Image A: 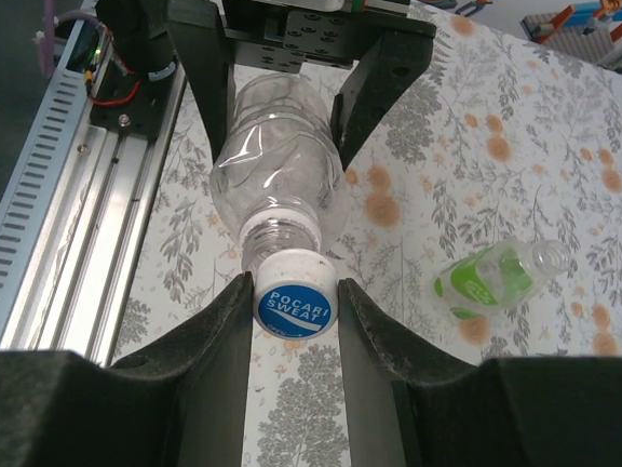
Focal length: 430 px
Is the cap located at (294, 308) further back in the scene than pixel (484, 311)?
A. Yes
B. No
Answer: B
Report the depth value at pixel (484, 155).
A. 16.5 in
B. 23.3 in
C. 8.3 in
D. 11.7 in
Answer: B
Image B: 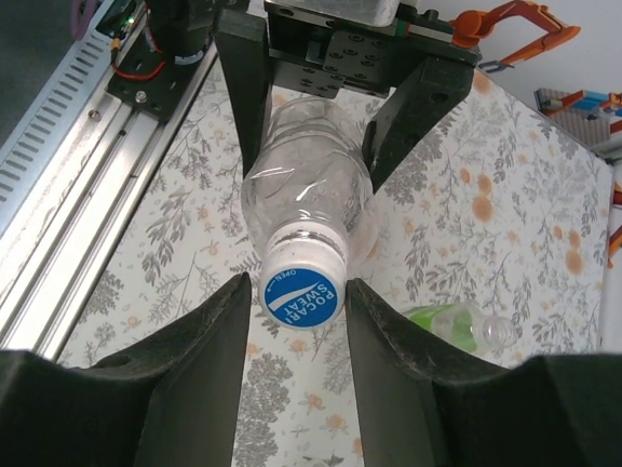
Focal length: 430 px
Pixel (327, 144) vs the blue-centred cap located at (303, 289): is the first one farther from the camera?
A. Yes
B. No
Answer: A
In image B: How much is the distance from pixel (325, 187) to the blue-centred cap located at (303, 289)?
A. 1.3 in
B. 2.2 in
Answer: B
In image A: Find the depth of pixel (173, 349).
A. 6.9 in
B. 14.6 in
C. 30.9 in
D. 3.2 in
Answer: D
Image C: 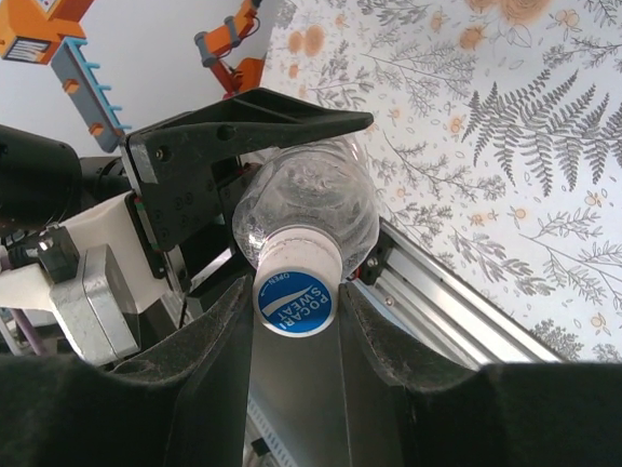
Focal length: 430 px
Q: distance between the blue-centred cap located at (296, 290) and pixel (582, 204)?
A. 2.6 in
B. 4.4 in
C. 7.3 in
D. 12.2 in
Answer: D
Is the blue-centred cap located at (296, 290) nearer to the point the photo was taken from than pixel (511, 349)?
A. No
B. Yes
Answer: B
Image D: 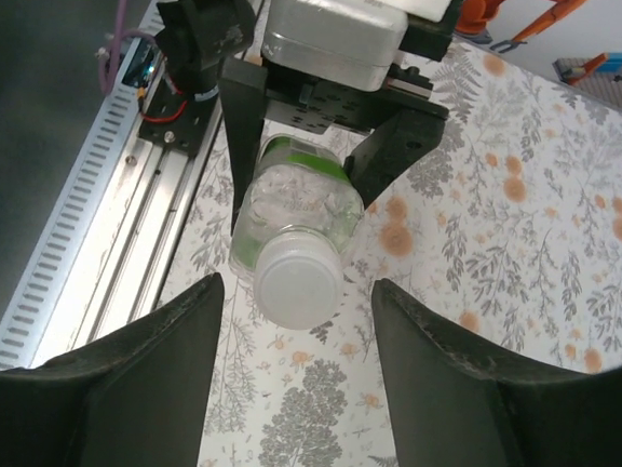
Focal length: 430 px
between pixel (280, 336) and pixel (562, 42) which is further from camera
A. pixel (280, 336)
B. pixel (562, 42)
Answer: B
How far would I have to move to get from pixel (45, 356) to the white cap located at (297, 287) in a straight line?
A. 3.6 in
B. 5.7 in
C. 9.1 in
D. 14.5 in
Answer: D
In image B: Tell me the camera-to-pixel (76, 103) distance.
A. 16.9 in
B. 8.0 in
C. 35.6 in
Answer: A
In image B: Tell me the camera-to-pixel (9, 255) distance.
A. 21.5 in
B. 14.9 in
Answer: B
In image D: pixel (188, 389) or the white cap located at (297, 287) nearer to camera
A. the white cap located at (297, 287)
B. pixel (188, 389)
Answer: B
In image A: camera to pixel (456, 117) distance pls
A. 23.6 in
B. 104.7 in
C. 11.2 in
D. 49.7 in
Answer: A
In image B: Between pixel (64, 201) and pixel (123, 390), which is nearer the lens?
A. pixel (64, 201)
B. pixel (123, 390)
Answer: B
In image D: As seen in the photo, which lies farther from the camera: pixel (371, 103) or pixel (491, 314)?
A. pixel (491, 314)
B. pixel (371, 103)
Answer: A
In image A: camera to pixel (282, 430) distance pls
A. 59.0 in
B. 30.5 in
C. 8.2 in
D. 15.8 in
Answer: D
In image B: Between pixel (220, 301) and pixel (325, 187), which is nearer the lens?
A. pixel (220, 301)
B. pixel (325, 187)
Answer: A
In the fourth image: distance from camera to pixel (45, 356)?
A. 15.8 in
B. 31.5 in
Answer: A
